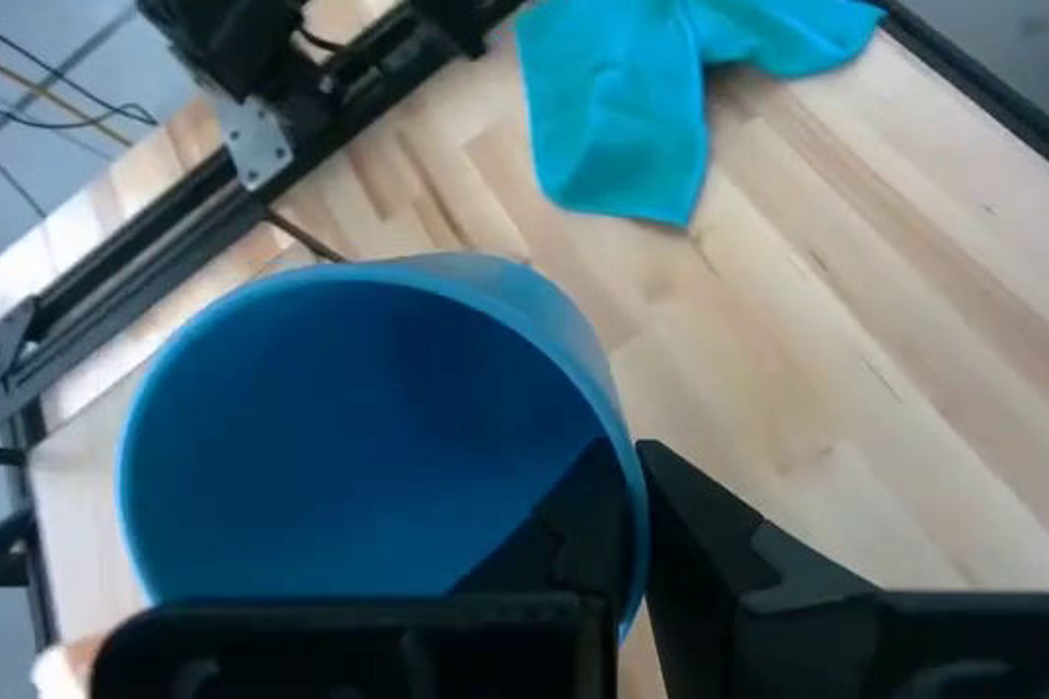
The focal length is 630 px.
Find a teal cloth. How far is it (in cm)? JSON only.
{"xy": [616, 55], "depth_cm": 43.7}
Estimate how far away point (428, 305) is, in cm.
15.1
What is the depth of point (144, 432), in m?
0.09
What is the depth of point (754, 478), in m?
0.36
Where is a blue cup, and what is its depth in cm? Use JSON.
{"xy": [375, 400], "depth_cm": 15.0}
